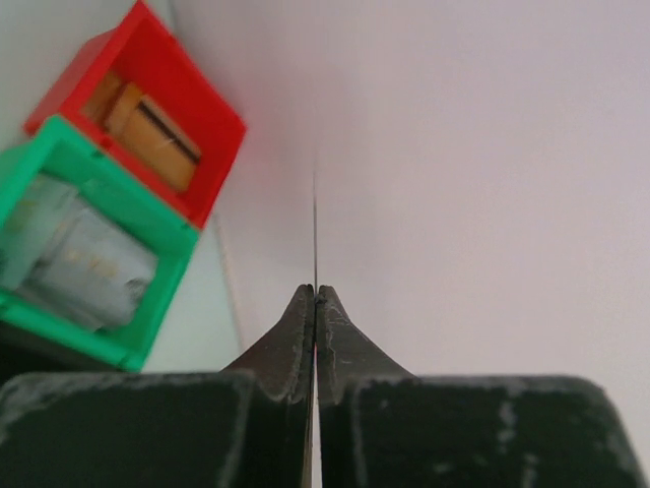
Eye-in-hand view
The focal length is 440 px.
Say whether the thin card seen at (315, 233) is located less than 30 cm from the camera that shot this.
no
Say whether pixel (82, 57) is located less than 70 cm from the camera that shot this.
yes
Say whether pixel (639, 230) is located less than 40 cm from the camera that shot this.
yes
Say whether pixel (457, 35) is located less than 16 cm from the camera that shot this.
no
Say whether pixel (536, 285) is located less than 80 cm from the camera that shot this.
yes
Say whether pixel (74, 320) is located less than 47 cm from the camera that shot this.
yes
